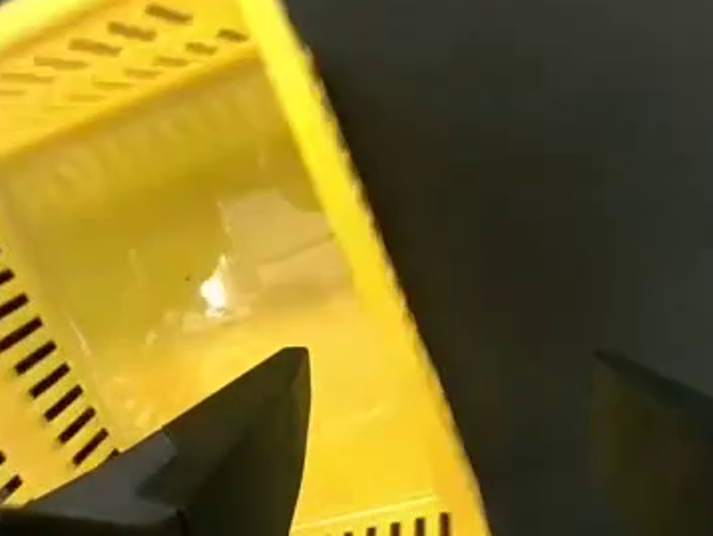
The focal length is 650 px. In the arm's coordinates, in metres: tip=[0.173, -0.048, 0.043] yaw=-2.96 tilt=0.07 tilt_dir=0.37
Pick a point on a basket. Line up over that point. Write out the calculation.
Basket: at (58, 218)
Spot straight below the gripper: (447, 258)
Gap right in the image ≈ -0.103 m
Gap up in the image ≈ 0.009 m
Image right, in the arm's axes = (cos(yaw), sin(yaw)) = (cos(-2.96), sin(-2.96)) = (-0.984, -0.181)
Image up, in the arm's axes = (-sin(yaw), cos(yaw)) = (0.181, -0.984)
Move = gap right × image right + gap up × image up = -0.103 × (-0.984, -0.181) + 0.009 × (0.181, -0.984) = (0.103, 0.010) m
New position = tip + move = (0.173, -0.048) + (0.103, 0.010) = (0.276, -0.038) m
Distance to move = √(0.103² + 0.010²) = 0.103 m
Lined up already (within 0.02 m)? 0.103 ≥ 0.02, so no
